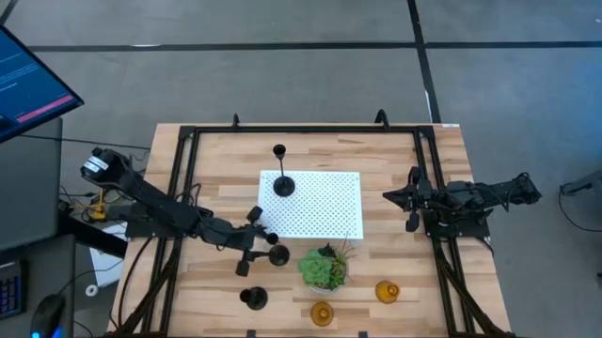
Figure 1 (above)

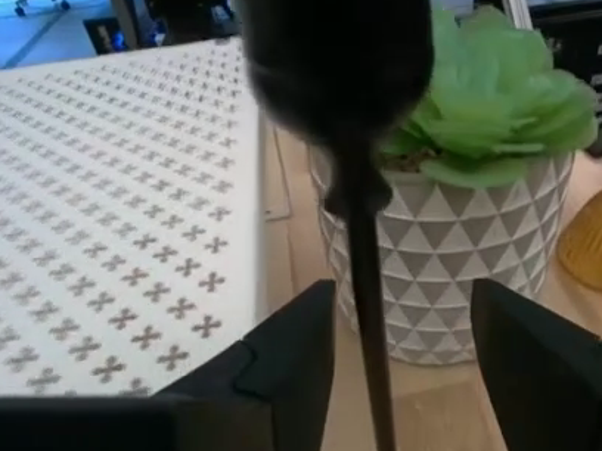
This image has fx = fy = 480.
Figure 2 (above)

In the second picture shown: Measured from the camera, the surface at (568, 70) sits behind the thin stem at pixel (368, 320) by 54.2cm.
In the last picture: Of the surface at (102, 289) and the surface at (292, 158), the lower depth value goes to the surface at (102, 289).
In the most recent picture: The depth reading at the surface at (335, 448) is 24.6cm.
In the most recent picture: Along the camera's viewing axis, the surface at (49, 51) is 366.2cm out.
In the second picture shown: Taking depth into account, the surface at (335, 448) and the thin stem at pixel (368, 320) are 18.2cm apart.
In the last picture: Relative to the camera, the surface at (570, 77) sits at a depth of 18.1cm.
